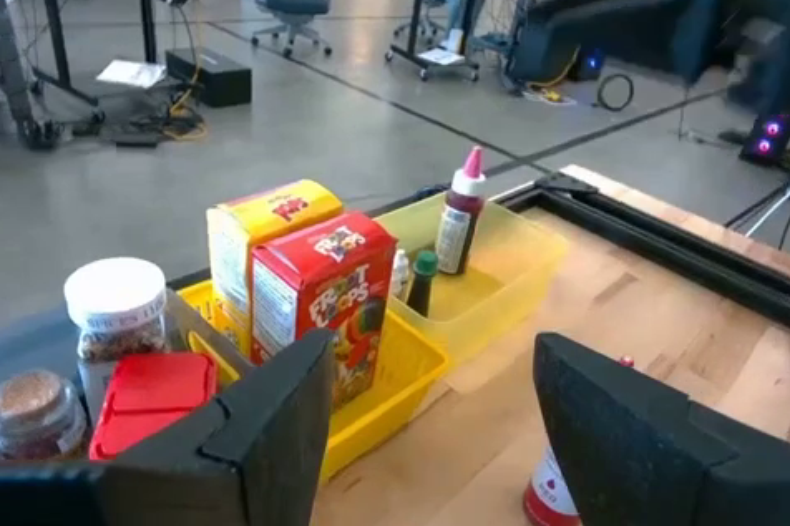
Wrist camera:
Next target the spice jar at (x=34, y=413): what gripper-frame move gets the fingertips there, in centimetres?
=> 17.5 left, 9.7 down, 11.1 forward
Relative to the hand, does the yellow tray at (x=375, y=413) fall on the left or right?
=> left
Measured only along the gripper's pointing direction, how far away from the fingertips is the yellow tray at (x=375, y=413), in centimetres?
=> 14.8
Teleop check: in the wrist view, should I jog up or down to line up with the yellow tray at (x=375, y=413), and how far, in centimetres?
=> 12.2 down
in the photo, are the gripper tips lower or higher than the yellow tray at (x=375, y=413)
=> higher
